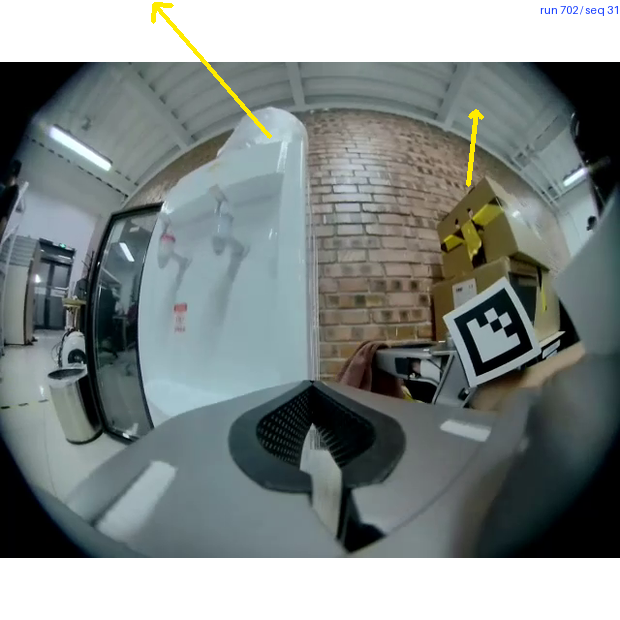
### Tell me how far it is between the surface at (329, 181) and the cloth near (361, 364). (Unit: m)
0.828 metres

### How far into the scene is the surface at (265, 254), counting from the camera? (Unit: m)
0.173 metres

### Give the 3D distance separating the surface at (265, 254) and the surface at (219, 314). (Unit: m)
0.099 metres

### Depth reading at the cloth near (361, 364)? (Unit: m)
0.181 metres

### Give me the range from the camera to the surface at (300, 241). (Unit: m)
0.141 metres

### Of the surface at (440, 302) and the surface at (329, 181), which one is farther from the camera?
the surface at (329, 181)

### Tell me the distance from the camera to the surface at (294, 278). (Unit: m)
0.139 metres

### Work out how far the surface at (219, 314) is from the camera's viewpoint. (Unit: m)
0.175 metres

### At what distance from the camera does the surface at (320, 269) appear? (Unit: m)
0.564 metres

